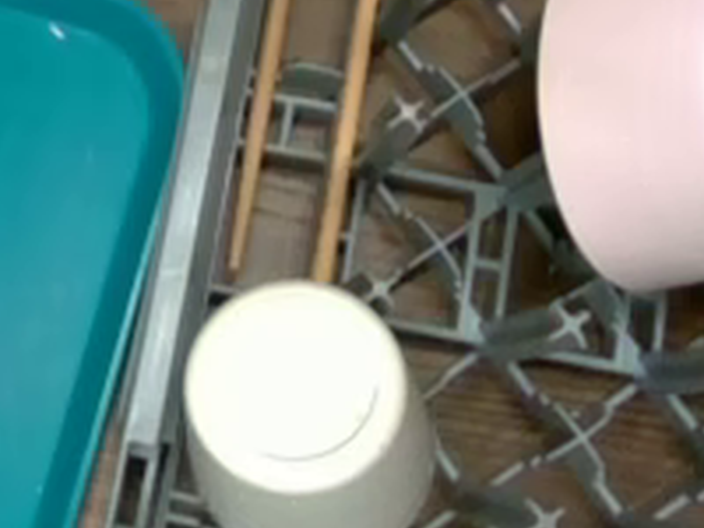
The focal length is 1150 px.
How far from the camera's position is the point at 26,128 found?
41.1 cm

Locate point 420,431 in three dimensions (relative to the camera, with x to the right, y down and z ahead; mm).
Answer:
(17, 46, 337)

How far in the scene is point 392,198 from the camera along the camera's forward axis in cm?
41.4

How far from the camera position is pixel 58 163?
0.411m

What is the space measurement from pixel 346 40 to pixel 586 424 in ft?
0.510

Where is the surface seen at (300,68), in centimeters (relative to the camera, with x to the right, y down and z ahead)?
(-1.8, -6.9, 40.6)

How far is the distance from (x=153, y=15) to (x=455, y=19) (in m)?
0.113

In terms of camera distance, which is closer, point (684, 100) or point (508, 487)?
point (684, 100)

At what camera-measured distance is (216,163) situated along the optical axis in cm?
33.4

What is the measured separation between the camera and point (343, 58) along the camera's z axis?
1.398 ft

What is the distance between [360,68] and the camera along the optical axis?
0.411 meters

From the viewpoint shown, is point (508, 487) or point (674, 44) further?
point (508, 487)

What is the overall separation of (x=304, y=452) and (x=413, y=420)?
1.36 inches

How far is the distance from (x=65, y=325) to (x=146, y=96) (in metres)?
0.090

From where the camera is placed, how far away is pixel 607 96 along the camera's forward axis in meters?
0.330

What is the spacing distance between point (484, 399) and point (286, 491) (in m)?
0.136

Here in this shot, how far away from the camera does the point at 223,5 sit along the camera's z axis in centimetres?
32.7

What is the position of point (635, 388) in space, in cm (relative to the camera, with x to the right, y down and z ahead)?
(9.0, 4.1, 42.1)

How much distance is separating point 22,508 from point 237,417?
5.24 inches

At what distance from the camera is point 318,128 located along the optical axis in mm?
421
